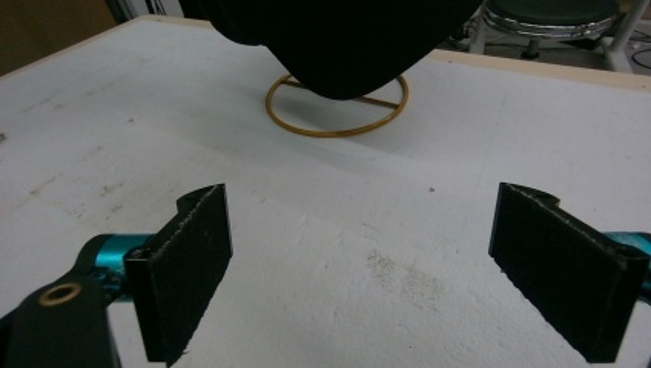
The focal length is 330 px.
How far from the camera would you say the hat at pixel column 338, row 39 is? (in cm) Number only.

22.6

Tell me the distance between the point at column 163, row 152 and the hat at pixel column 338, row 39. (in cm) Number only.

20.9

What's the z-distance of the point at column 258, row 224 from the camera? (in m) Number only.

0.252

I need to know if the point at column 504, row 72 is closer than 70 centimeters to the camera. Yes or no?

Yes

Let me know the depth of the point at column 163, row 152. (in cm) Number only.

33.0

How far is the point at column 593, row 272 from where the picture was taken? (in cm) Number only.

6.5

